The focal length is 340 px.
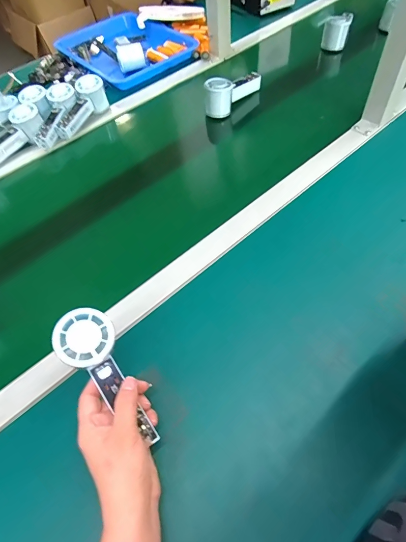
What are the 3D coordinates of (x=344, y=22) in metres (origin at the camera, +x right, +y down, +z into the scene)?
(0.323, -0.568, 0.774)

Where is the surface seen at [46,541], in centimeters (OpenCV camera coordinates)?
(-18.0, 31.0, 38.8)

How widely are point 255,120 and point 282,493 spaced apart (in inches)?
40.09

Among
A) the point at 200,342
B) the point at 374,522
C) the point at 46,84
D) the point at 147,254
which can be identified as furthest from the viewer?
the point at 147,254

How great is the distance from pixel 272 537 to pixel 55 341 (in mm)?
277

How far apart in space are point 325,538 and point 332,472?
2.19 inches

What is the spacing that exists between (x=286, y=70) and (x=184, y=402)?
1.080m

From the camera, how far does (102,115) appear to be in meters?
0.757

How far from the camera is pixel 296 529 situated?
31.8 cm

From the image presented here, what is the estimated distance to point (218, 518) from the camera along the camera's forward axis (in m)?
0.323

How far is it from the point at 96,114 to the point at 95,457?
69.0 cm

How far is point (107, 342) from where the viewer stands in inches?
13.45

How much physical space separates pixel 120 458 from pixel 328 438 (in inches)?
8.59

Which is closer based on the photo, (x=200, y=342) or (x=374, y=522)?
(x=374, y=522)

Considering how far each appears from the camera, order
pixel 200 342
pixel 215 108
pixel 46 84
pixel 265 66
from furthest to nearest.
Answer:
1. pixel 265 66
2. pixel 46 84
3. pixel 215 108
4. pixel 200 342

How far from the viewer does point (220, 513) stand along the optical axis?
1.066 feet

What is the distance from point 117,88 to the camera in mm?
792

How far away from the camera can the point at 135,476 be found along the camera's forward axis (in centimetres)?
29.7

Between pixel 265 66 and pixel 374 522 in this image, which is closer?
pixel 374 522

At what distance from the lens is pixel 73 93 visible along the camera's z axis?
0.702 m

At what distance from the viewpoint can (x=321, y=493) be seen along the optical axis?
0.332 meters

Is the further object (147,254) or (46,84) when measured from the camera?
(147,254)

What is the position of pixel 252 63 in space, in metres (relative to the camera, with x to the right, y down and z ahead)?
(0.151, -0.638, 1.041)
